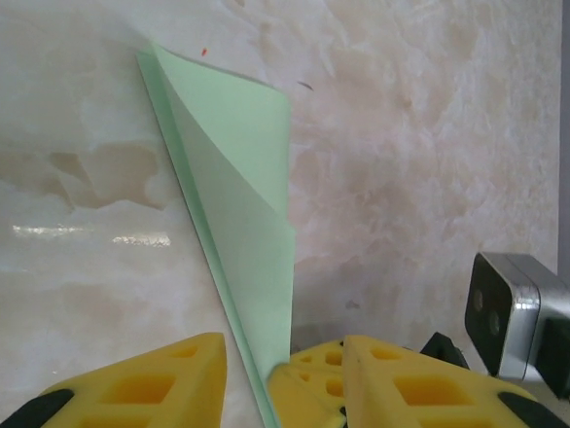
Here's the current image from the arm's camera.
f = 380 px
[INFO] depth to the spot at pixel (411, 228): 11.3 in
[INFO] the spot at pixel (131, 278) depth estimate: 6.1 in
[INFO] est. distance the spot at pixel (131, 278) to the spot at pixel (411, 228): 8.1 in
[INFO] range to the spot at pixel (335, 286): 9.2 in
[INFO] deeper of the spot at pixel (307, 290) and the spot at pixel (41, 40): the spot at pixel (307, 290)
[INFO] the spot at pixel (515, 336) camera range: 5.1 in
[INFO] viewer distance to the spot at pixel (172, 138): 6.6 in
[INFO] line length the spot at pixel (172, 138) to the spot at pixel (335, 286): 5.1 in
